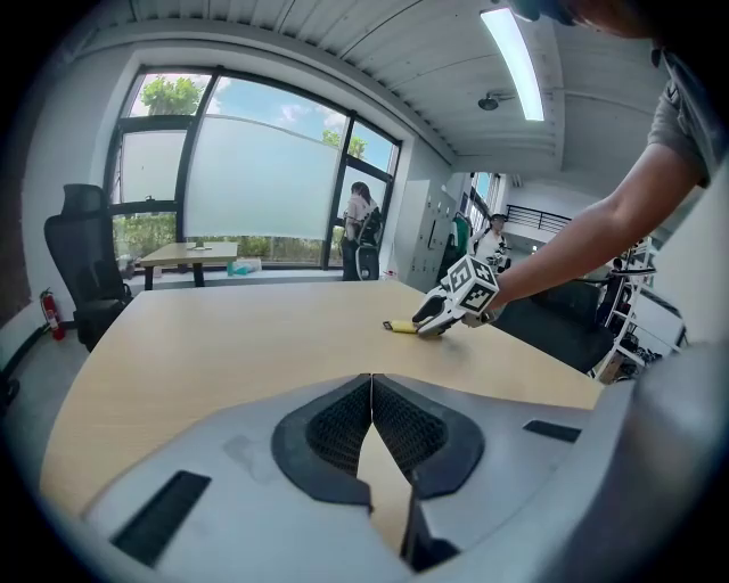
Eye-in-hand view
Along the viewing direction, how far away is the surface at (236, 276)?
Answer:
171.8 cm
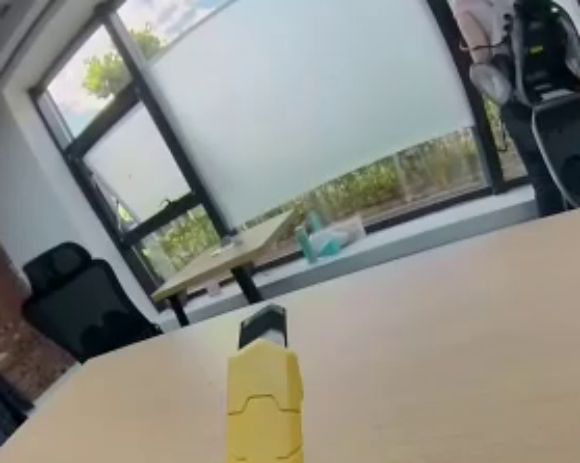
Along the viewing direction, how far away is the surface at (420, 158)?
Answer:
206.7 cm
